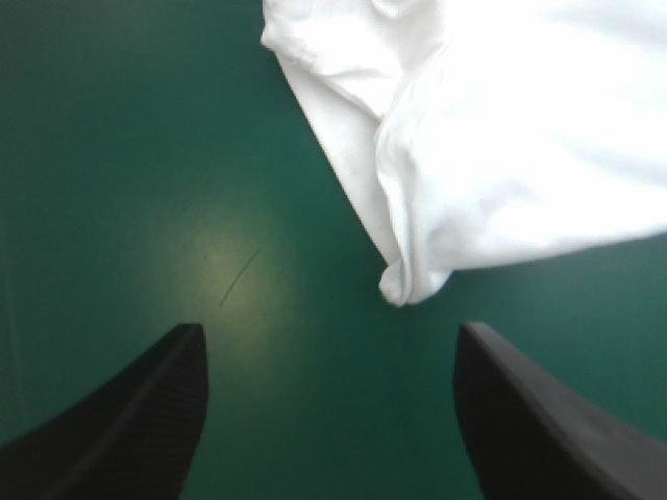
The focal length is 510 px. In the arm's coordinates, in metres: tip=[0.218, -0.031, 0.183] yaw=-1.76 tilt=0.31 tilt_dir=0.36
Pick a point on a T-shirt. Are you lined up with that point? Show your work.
T-shirt: at (499, 136)
Going straight down, the gripper lands at: (371, 273)
Gap right in the picture: about 0.049 m
Gap up in the picture: about 0.054 m
Picture right, in the arm's axes = (cos(yaw), sin(yaw)) = (cos(-1.76), sin(-1.76)) = (-0.188, -0.982)
Picture up, in the arm's axes = (-sin(yaw), cos(yaw)) = (0.982, -0.188)
Move = gap right * picture right + gap up * picture up = 0.049 * (-0.188, -0.982) + 0.054 * (0.982, -0.188) = (0.044, -0.058) m
Goal = tip + move = (0.218, -0.031) + (0.044, -0.058) = (0.262, -0.089) m
Length of the move = sqrt(0.044^2 + (-0.058)^2) = 0.073 m
Lined up (within 0.02 m)? 0.073 >= 0.02, so no
